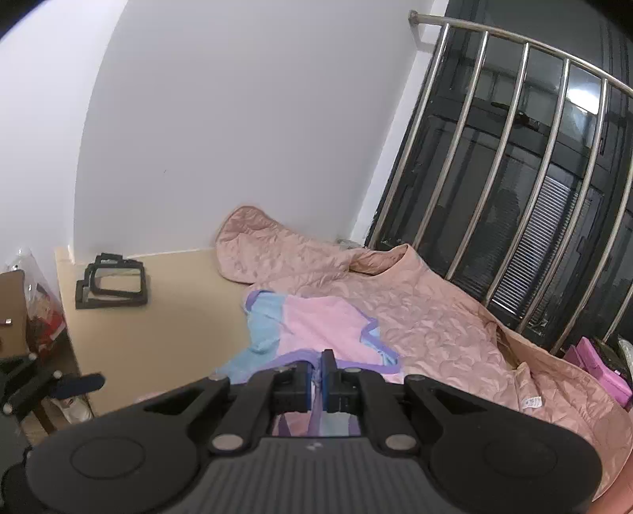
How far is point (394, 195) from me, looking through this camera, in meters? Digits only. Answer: 0.829
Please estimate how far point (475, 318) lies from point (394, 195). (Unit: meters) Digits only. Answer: 0.426
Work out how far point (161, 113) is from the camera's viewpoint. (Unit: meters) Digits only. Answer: 0.364
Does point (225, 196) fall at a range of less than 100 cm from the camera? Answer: yep
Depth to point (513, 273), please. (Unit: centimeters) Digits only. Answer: 72.2
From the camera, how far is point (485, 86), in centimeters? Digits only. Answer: 62.9
